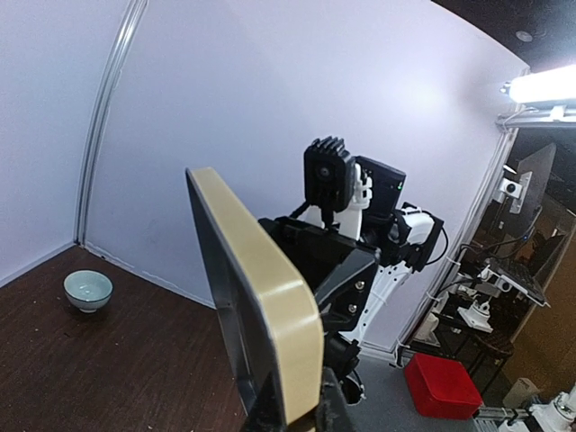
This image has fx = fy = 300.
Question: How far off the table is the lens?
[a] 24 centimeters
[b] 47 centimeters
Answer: b

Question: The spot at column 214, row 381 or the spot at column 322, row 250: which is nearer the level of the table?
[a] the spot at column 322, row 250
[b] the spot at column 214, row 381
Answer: b

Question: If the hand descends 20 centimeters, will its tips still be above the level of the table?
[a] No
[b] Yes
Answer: b

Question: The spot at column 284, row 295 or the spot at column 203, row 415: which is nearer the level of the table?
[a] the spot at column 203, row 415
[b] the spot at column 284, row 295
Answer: a

